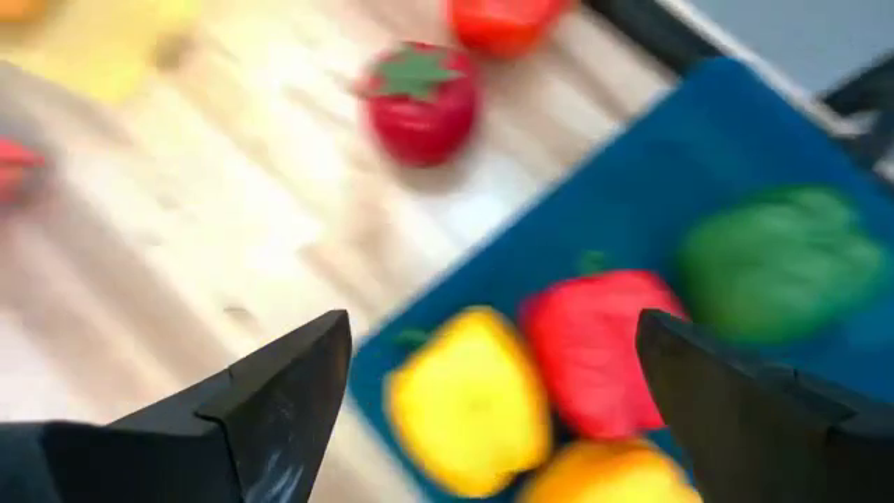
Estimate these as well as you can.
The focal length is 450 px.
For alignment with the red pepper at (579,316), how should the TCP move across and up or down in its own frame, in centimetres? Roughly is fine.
Move the gripper 5 cm right and 4 cm down.
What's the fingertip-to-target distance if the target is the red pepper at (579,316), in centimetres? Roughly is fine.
11 cm in a straight line.
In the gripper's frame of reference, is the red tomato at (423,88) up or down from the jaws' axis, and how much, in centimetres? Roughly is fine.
Move the gripper 5 cm up.
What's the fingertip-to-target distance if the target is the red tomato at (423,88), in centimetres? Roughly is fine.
16 cm in a straight line.
